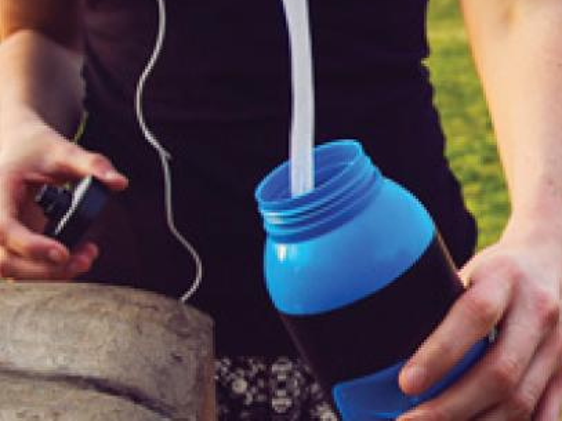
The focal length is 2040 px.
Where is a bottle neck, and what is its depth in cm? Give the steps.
Position in the image: (326, 195)
Edges: (264, 224), (373, 164)
Size in pixels = sqrt((373 - 264)**2 + (224 - 164)**2) = 124 px
Physical size ~ 5.8 cm
Distance from the camera = focal length * physical size / size in pixels = 2040 * 5.8 / 124 = 95.4 cm
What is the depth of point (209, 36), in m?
1.269
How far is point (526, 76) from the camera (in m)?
1.135
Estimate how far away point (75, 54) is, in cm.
143.2
